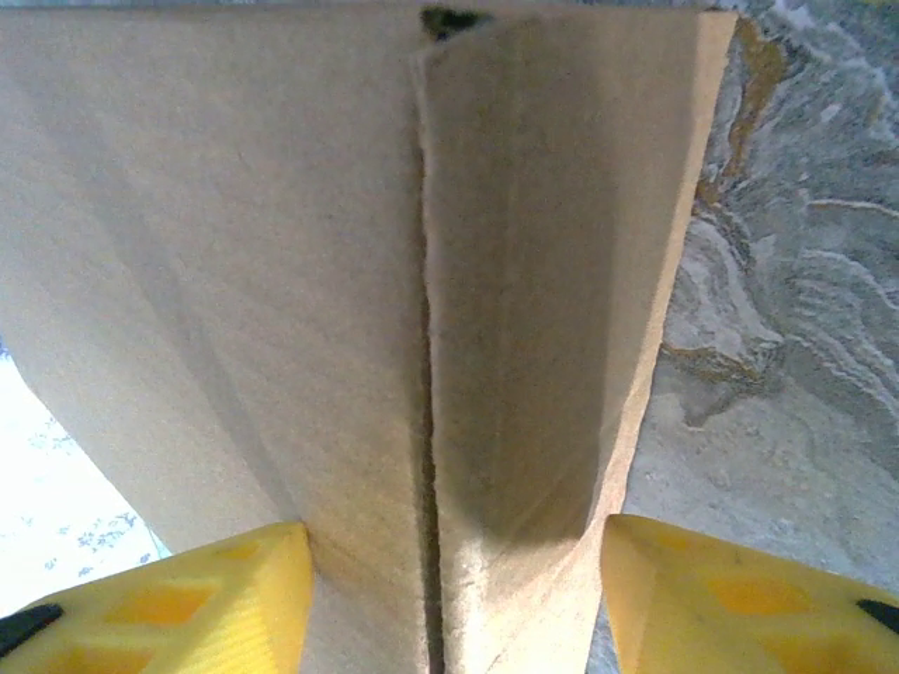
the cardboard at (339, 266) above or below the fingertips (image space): Above.
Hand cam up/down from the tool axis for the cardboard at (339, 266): Up.
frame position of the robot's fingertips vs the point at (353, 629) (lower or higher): Higher.
